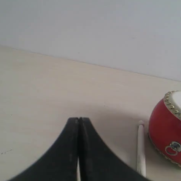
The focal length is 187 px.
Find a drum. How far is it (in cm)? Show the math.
Pixel: (176, 131)
Edge pixels: (174, 91), (174, 163)
Apparent span = 163 − 91 = 72 px
Physical span ≈ 13.6 cm
Depth = focal length × physical span ÷ apparent span = 187 × 13.6 ÷ 72 = 35.3 cm
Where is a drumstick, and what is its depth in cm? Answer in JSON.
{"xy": [141, 151], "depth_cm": 36.8}
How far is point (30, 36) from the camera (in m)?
0.658
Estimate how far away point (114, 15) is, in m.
0.598
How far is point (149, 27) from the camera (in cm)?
60.8
